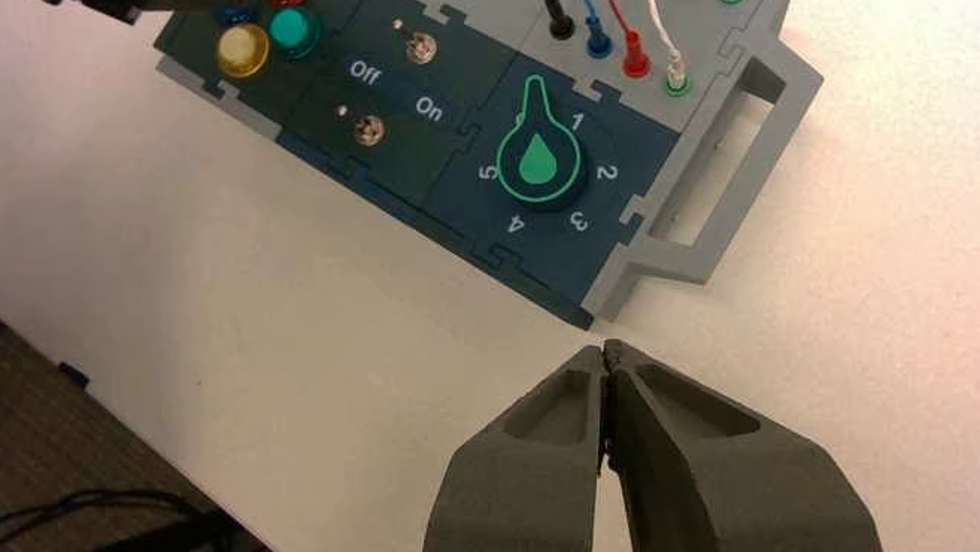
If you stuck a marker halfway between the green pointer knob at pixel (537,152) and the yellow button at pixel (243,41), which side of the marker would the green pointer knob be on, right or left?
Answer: right
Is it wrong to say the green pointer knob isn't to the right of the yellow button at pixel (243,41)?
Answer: yes
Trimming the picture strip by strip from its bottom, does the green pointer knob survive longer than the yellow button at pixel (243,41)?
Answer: no
